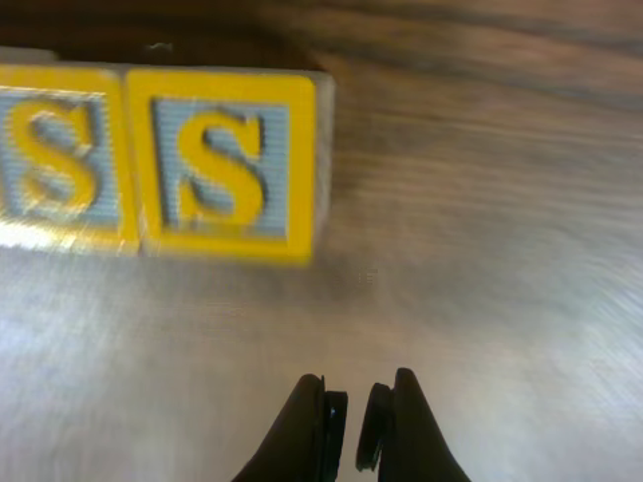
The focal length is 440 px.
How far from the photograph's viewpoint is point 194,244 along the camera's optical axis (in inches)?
3.08

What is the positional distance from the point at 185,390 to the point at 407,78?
108 millimetres

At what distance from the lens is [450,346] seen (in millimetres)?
117

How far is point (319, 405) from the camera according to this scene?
0.078 metres

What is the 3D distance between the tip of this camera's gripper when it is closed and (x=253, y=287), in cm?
3.6

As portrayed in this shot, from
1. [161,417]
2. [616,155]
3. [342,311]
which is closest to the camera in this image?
[616,155]

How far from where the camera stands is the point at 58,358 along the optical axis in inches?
5.25

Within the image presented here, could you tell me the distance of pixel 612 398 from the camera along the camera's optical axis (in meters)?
0.118

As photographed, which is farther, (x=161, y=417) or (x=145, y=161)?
(x=161, y=417)

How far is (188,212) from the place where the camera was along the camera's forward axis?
7.6 centimetres

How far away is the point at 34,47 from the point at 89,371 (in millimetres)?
92

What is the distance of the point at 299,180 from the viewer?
72 millimetres

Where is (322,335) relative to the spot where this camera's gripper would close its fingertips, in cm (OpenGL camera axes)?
(-0.1, 0.9, -2.5)

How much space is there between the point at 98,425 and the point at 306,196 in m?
0.121

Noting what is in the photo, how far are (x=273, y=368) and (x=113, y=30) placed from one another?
0.309ft

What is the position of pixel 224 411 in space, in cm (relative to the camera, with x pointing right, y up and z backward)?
(-3.0, -5.3, -13.5)

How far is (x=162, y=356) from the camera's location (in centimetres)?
12.9

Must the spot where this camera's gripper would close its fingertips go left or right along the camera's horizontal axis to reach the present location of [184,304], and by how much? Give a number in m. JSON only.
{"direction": "left", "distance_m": 0.039}

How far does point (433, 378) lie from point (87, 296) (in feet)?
0.329

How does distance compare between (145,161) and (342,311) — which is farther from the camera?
(342,311)

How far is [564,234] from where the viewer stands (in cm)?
10.1

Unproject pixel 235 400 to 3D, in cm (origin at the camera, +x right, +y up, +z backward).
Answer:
(-2.6, -4.9, -13.3)

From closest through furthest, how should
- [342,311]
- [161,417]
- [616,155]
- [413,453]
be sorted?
[413,453] → [616,155] → [342,311] → [161,417]

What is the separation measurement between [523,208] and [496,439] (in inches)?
2.86

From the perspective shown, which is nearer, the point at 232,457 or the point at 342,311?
the point at 342,311

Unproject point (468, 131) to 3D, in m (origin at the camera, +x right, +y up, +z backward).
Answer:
(0.032, 0.024, -0.095)

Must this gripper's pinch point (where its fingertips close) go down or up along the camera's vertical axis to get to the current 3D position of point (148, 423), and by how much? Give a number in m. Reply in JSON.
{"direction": "down", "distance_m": 0.024}
